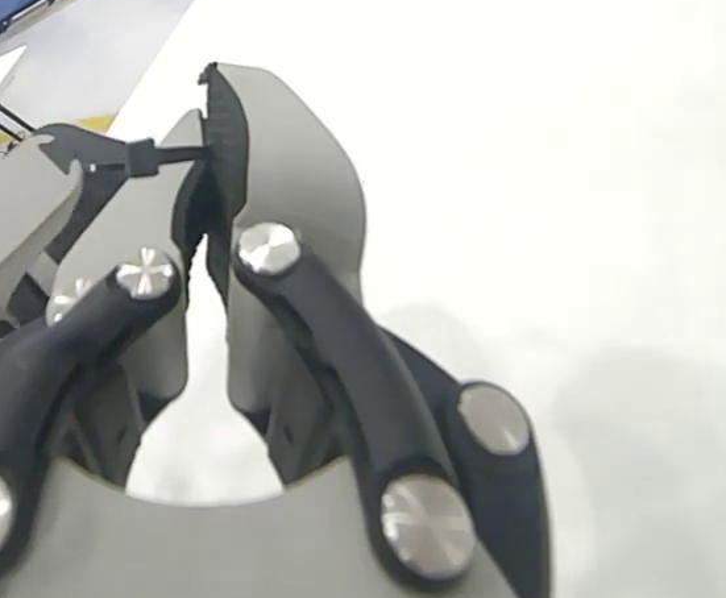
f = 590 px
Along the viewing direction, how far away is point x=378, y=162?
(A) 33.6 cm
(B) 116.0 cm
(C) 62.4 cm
(A)

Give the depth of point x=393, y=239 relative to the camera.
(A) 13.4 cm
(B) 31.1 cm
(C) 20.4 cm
(B)

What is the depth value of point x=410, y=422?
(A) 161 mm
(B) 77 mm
(B)

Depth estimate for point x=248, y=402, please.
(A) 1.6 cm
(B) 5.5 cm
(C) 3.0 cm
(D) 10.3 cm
(D)

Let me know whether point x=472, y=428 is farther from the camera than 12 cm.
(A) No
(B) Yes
(A)

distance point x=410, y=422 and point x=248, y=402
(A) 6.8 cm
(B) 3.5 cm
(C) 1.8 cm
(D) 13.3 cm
(B)

